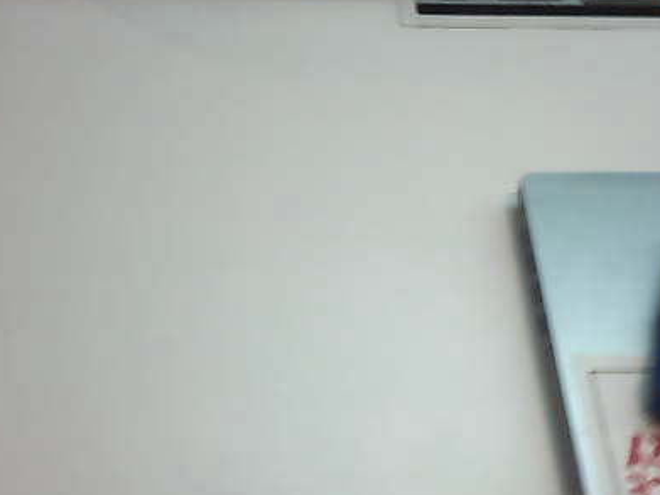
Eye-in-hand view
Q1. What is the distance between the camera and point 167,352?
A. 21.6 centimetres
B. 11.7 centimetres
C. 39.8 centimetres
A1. C. 39.8 centimetres

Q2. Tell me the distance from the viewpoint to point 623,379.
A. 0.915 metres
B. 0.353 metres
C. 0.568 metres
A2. B. 0.353 metres

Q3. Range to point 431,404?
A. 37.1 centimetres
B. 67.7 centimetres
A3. A. 37.1 centimetres

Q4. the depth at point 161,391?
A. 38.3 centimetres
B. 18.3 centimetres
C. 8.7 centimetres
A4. A. 38.3 centimetres

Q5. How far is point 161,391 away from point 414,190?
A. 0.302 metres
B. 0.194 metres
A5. B. 0.194 metres

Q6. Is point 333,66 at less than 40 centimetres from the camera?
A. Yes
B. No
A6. B. No

